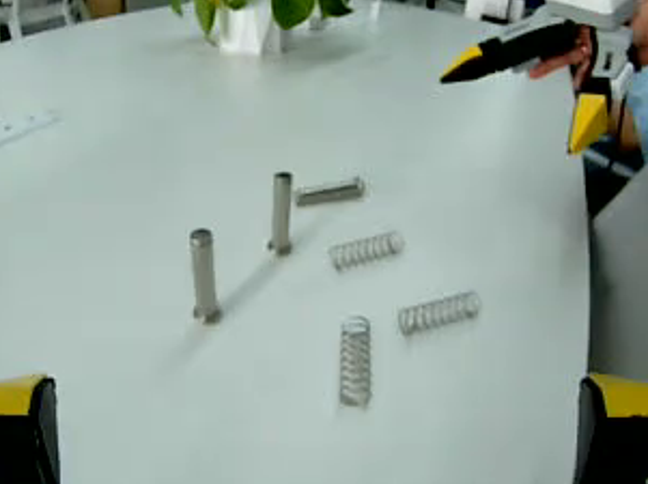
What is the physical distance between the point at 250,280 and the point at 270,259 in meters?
0.026

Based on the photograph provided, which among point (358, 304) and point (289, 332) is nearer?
point (289, 332)

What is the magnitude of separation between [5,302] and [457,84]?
0.723m

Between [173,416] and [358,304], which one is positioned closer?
[173,416]

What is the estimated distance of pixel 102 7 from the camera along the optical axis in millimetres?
3926

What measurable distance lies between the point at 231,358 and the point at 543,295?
215 mm

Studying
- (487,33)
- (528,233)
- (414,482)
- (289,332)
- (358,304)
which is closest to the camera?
(414,482)

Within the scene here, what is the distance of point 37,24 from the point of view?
232.0 cm

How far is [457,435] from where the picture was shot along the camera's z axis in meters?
0.208

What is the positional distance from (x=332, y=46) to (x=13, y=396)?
0.899 metres

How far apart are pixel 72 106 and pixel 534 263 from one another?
1.790 ft

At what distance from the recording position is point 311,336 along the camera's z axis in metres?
0.256

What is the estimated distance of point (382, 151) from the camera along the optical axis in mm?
468

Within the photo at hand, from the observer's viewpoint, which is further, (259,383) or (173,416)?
(259,383)

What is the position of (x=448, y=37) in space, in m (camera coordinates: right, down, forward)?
(0.353, -0.560, 1.147)

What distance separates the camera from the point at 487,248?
34.2 centimetres

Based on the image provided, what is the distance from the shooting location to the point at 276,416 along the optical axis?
21.0cm

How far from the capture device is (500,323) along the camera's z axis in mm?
275

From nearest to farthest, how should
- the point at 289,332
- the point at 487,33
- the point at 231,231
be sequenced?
1. the point at 289,332
2. the point at 231,231
3. the point at 487,33

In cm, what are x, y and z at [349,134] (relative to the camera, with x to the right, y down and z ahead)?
(2.9, -11.8, 49.2)

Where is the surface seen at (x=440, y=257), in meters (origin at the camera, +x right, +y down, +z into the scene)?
(0.085, 0.012, 0.328)

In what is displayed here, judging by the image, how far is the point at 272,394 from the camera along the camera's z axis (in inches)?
8.68

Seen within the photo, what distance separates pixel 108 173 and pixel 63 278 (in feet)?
0.473
